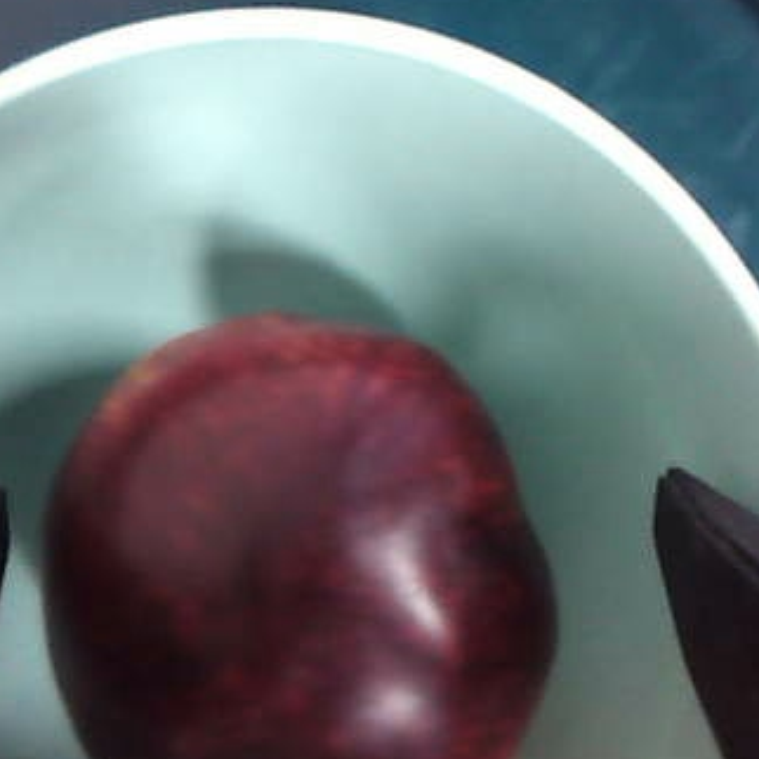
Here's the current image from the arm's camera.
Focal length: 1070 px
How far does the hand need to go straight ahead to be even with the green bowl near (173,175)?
Something like 3.4 centimetres.
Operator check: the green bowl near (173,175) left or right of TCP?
The answer is left.
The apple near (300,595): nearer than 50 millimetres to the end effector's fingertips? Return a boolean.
True
